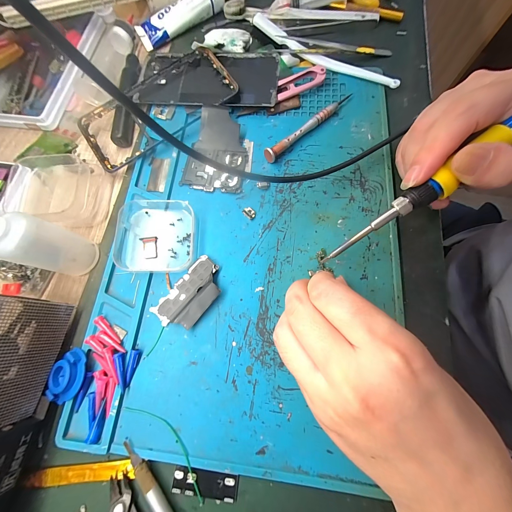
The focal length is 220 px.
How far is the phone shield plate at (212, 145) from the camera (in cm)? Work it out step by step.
Edges: (226, 108), (202, 190)
Actual size parallel to the image plane ≈ 8.3 cm
Size in the image = √((226 − 202)² + (190 − 108)²) = 85 px
Depth = focal length × actual size ÷ size in the image = 220 × 8.3 ÷ 85 = 21.5 cm
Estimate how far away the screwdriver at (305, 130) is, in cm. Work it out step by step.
Edges: (266, 161), (350, 94)
Actual size parallel to the image plane ≈ 10.7 cm
Size in the image = √((350 − 266)² + (161 − 94)²) = 107 px
Depth = focal length × actual size ÷ size in the image = 220 × 10.7 ÷ 107 = 22.0 cm
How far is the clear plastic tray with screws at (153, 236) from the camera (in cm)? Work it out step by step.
Edges: (114, 236), (194, 236)
Actual size parallel to the image plane ≈ 7.0 cm
Size in the image = 194 − 114 = 80 px
Depth = focal length × actual size ÷ size in the image = 220 × 7.0 ÷ 80 = 19.2 cm
